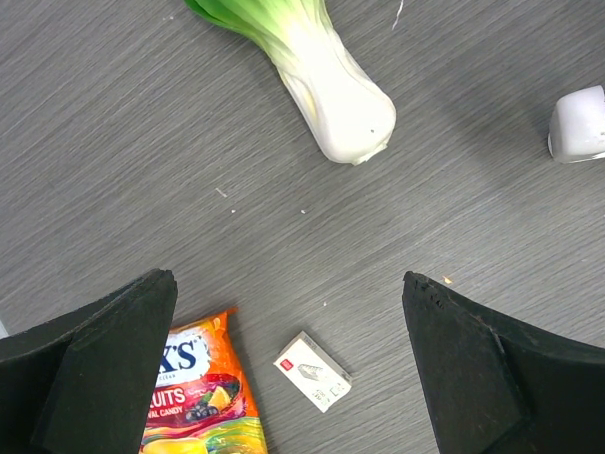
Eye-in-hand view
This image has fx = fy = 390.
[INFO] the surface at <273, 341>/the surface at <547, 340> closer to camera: The surface at <547, 340>
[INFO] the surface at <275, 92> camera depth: 300 millimeters
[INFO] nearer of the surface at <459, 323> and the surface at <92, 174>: The surface at <459, 323>
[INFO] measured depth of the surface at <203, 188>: 313 millimeters
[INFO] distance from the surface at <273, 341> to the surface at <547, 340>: 249 millimeters
